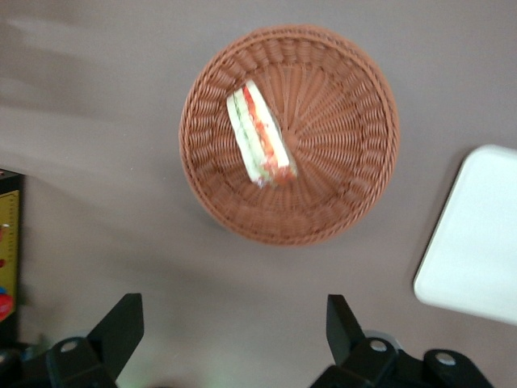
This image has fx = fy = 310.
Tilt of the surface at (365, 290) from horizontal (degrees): 0
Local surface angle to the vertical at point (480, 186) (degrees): 89
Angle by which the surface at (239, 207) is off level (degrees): 52
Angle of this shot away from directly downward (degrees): 15
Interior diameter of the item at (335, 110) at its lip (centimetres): 27.3
